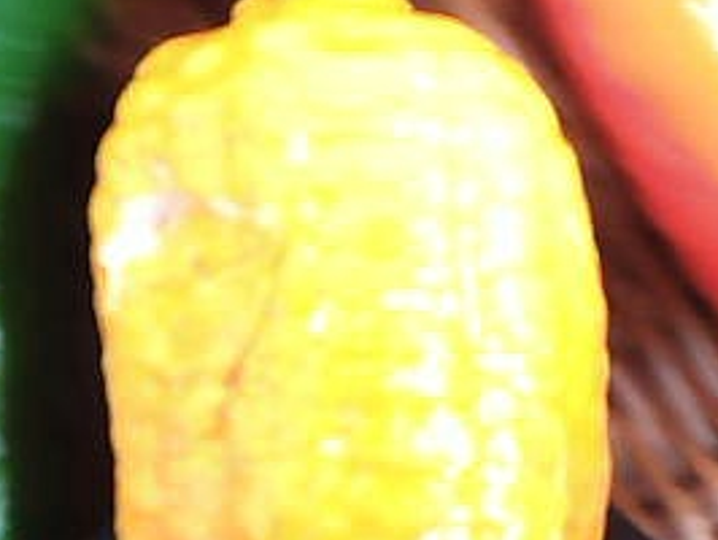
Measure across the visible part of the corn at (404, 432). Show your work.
Actual size ≈ 4.1 cm
Edge pixels: (113, 438), (609, 428)
Size in pixels = sqrt((609 - 113)^2 + (438 - 428)^2) = 496 px
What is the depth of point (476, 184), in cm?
9.4
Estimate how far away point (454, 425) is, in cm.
8.9
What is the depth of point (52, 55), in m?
0.135
